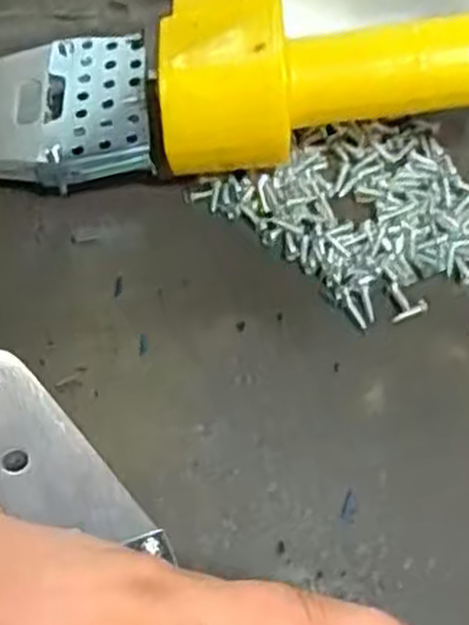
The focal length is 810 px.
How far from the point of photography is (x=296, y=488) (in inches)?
11.15

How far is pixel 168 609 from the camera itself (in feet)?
0.600

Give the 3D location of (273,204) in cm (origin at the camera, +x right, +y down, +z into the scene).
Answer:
(1.5, -4.2, 34.8)

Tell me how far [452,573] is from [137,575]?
0.129m

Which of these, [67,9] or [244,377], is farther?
[67,9]

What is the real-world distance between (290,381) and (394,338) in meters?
0.045

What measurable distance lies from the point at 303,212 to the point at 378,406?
0.292ft

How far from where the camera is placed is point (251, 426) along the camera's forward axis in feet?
0.966

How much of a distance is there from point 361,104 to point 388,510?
0.515ft

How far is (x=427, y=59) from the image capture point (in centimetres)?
33.3

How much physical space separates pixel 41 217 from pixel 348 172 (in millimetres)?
131

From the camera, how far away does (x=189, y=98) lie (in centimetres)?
32.2

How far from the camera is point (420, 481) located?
0.962 ft

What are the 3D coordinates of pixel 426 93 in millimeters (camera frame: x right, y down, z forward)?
(71, -81, 339)

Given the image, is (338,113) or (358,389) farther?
(338,113)

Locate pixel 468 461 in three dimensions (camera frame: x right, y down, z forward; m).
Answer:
(0.082, 0.054, 0.299)

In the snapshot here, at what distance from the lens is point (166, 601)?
0.608ft

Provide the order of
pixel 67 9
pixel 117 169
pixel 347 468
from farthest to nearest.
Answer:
1. pixel 67 9
2. pixel 117 169
3. pixel 347 468

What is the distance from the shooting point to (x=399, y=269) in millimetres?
341

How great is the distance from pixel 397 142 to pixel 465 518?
17.0 cm

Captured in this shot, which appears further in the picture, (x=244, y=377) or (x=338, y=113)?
(x=338, y=113)

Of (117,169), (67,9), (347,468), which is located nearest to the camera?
(347,468)

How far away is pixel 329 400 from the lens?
304 mm
